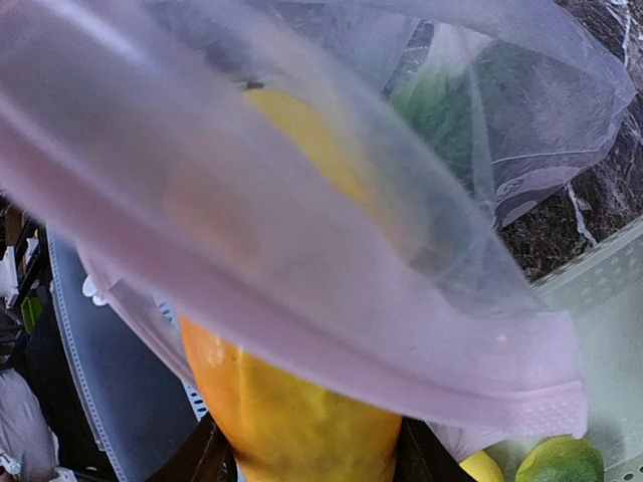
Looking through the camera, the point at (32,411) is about 647 millimetres away.
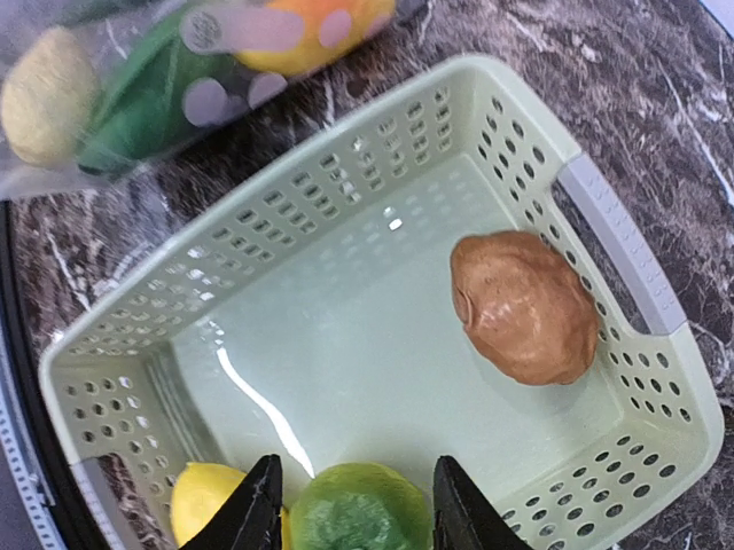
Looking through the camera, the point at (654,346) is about 131 millimetres away.
